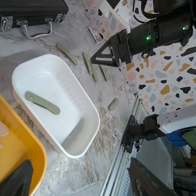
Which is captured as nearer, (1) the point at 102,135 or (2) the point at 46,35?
(2) the point at 46,35

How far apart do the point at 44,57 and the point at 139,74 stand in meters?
0.624

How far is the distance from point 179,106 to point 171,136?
0.332 meters

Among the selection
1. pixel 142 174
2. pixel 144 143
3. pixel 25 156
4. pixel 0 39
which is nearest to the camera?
pixel 142 174

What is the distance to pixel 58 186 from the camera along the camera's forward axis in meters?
0.255

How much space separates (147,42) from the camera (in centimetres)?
26.4

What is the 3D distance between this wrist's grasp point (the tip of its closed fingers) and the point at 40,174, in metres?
0.151

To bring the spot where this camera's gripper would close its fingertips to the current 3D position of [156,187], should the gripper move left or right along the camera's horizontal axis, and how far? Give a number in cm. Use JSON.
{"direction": "right", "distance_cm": 4.8}

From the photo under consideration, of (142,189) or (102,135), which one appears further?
(102,135)

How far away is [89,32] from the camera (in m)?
0.584

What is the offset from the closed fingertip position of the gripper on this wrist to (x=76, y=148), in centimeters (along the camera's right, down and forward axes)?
(-4.4, 7.4, 19.4)

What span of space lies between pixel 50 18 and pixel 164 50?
580mm

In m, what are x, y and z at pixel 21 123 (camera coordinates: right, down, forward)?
(-0.139, 0.044, 0.181)

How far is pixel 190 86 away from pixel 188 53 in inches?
6.68

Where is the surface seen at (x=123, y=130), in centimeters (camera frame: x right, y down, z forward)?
(12.0, 14.8, 55.5)

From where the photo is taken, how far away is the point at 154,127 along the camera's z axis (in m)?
0.488

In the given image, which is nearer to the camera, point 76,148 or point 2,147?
point 2,147

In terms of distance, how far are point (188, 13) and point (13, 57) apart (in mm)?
383

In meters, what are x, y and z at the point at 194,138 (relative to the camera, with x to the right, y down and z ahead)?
(0.667, 0.264, 0.882)

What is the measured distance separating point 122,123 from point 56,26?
0.497 meters

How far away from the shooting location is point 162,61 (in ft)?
2.221

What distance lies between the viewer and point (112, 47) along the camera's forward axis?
10.40 inches

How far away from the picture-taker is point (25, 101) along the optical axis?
196 millimetres

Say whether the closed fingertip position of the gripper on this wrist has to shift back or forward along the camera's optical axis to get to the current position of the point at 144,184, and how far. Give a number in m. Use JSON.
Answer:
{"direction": "back", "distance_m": 0.018}

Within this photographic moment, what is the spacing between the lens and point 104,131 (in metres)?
0.447

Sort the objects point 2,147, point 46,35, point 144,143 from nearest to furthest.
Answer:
point 2,147 → point 46,35 → point 144,143

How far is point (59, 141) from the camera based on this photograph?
0.285 m
